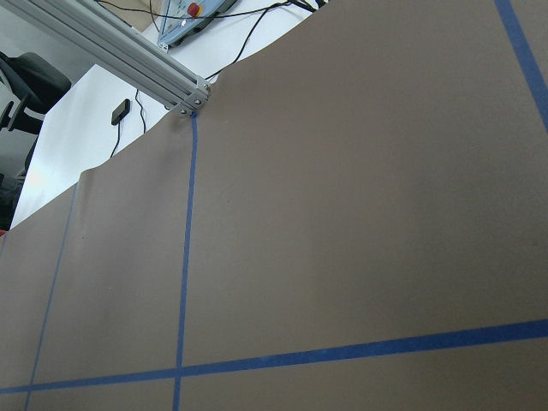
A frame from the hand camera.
**Question:** Find the distance between the surface at (257, 253) and the surface at (205, 44). Reply in plain English.
**Answer:** 64.4cm or so.

**Question:** depth of the surface at (257, 253)
Reply in plain English.
**Answer:** Estimated at 41.8cm.

**Question:** Let me know the depth of the surface at (247, 34). Reply in plain English.
**Answer:** Around 78.8cm.

**Question:** How much farther away does the surface at (205, 44) sit than the surface at (236, 234)? Reply in plain English.
**Answer:** Roughly 44.4cm.

